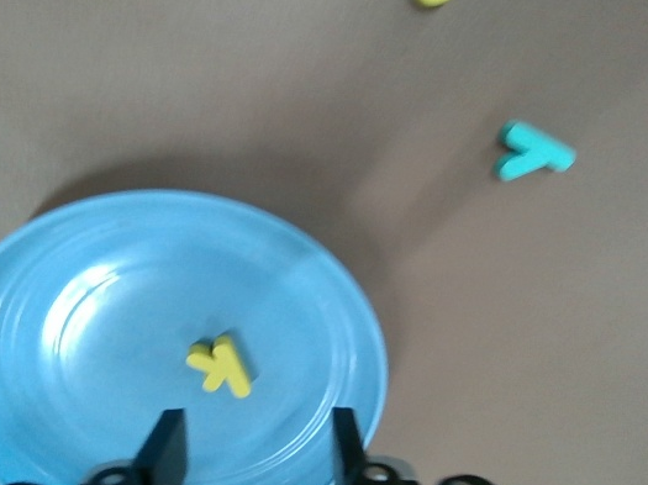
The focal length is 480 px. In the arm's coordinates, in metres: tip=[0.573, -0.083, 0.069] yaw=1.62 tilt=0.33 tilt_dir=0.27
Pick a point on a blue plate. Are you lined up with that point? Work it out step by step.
Blue plate: pixel (51, 321)
Spot straight below the gripper: (255, 325)
Offset right in the image ≈ -0.094 m
Offset up in the image ≈ 0.009 m
Image right, in the arm's axes = (cos(yaw), sin(yaw)) = (cos(1.62), sin(1.62)) = (-0.049, 0.999)
Image up, in the arm's axes = (-sin(yaw), cos(yaw)) = (-0.999, -0.049)
Move = offset right * image right + offset up * image up = -0.094 * (-0.049, 0.999) + 0.009 * (-0.999, -0.049) = (-0.004, -0.094) m
New position = tip + move = (0.573, -0.083) + (-0.004, -0.094) = (0.569, -0.177) m
Distance to move = sqrt((-0.004)^2 + (-0.094)^2) = 0.094 m
Lined up (within 0.02 m)? 0.094 >= 0.02, so no
